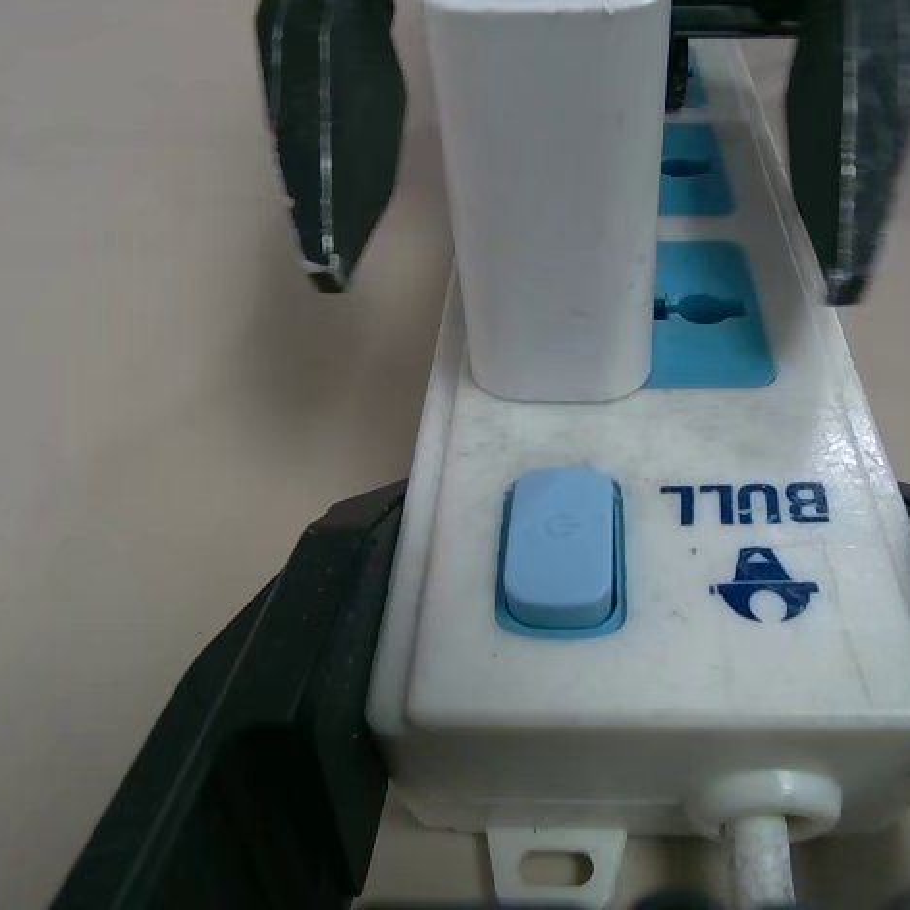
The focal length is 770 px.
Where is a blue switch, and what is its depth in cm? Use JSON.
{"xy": [562, 548], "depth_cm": 7.9}
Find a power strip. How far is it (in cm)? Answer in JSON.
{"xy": [797, 623], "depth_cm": 7.6}
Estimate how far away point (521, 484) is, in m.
0.085
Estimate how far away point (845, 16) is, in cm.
8.5
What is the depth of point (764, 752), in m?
0.072
